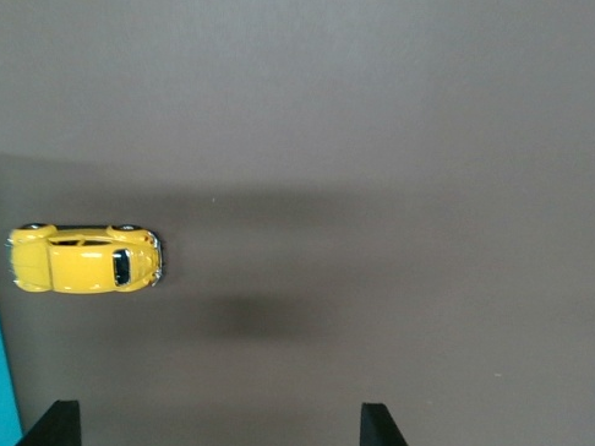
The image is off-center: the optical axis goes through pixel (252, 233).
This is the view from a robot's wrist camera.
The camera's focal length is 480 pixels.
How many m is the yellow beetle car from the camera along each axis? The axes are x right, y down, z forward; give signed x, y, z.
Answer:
[-0.126, 0.017, 0.318]
